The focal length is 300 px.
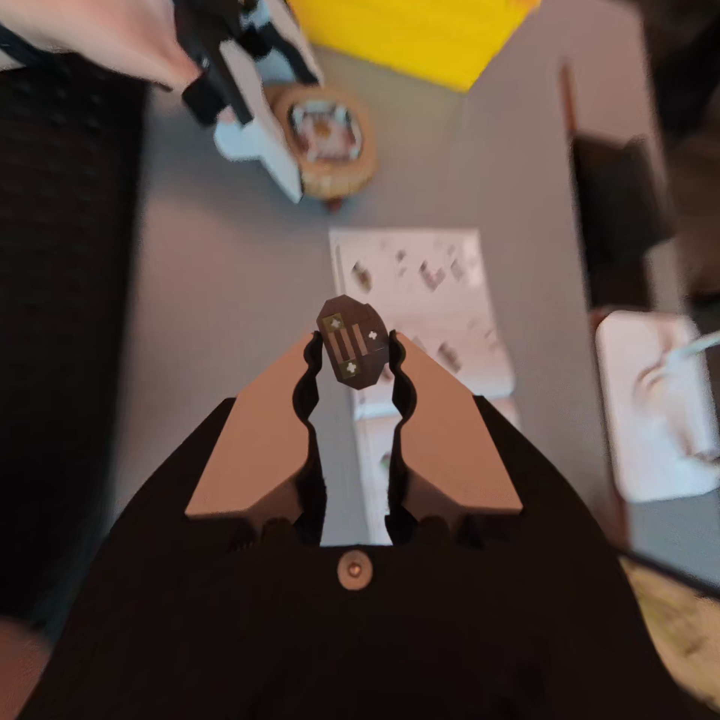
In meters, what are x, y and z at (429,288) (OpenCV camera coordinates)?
(0.075, -0.077, 0.327)

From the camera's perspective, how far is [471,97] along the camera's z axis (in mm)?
382

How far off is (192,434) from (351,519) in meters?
0.23

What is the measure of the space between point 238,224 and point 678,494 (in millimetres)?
588

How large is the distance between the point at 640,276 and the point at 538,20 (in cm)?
39.5

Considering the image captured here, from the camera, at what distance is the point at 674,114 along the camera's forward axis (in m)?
1.55

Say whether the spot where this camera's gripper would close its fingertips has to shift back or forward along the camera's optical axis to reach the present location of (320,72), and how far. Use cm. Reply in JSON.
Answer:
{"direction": "forward", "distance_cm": 11.7}

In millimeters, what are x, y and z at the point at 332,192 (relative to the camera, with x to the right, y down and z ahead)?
(-25, -150, 271)

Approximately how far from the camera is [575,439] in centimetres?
34.8

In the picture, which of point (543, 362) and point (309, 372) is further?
point (543, 362)

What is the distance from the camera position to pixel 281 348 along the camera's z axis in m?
0.28

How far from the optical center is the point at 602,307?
1.275 ft

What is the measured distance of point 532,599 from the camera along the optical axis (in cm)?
4.7

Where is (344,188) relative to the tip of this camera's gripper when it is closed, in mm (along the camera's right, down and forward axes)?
(-13, -140, 117)

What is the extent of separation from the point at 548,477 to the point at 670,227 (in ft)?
1.51

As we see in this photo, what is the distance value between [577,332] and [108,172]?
19.78 inches

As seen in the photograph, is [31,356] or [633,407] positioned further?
[633,407]

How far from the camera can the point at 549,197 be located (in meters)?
0.39

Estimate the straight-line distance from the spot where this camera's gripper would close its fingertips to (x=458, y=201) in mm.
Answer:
289

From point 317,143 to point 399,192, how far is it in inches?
4.18

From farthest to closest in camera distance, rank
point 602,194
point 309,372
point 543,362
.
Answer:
point 602,194 → point 543,362 → point 309,372

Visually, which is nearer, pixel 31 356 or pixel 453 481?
pixel 453 481

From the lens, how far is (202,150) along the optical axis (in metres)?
0.29

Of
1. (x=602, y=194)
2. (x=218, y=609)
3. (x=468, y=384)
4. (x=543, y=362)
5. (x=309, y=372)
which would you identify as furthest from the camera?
(x=602, y=194)

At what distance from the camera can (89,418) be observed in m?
0.22

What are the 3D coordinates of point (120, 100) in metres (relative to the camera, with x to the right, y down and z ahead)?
(-0.203, -0.220, 0.256)

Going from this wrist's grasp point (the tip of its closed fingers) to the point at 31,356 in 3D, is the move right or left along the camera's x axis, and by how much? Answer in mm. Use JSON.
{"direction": "left", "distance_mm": 232}
